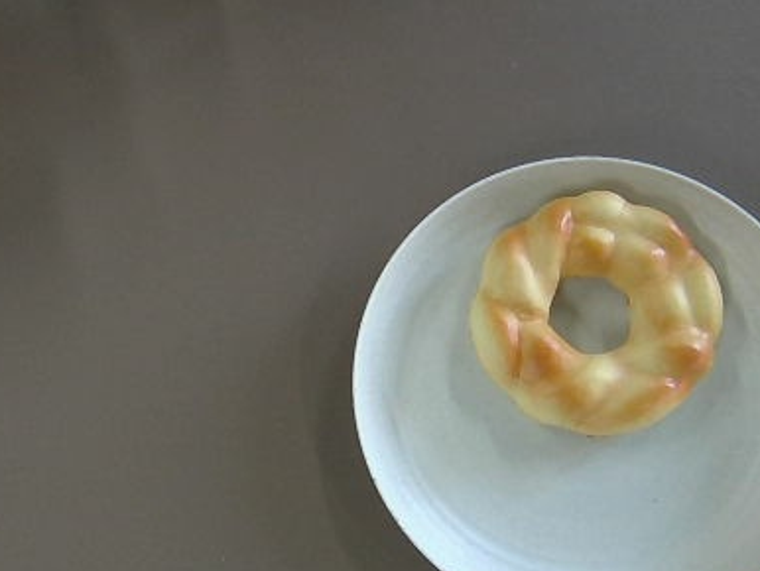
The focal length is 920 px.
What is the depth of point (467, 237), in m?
0.410
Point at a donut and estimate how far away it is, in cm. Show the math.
Position in the image: (587, 235)
Edge pixels: (520, 224), (674, 409)
Apparent size = √((674 − 520)² + (409 − 224)²) = 241 px
Real size ≈ 10.0 cm
Distance = focal length × real size ÷ apparent size = 920 × 10.0 ÷ 241 = 38.2 cm
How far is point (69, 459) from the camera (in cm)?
42.1
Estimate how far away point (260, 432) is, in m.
0.415
